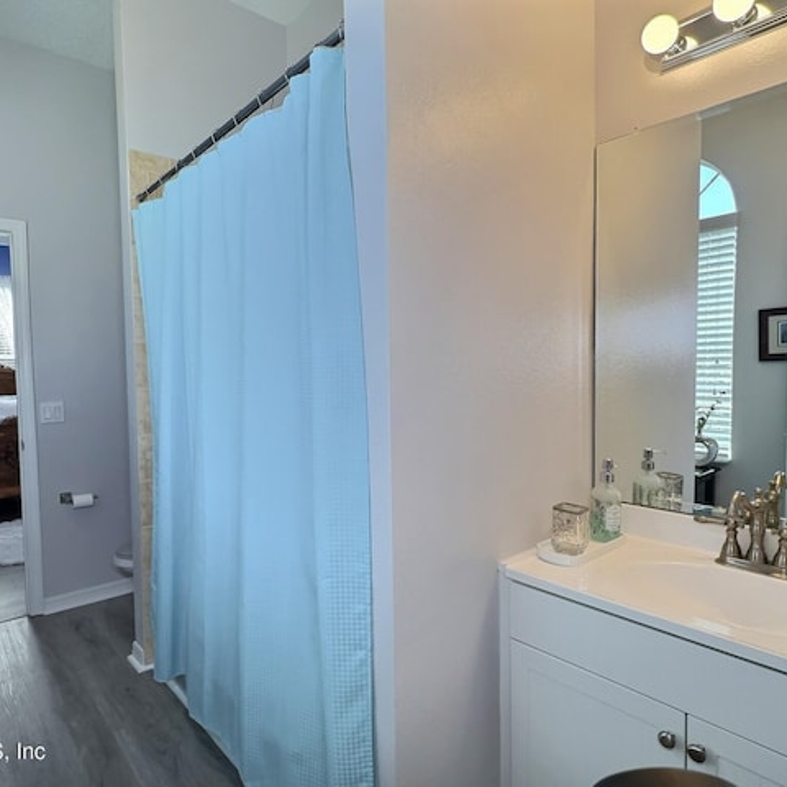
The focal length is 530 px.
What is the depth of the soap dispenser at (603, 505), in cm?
148.4
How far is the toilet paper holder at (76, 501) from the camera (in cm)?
286.9
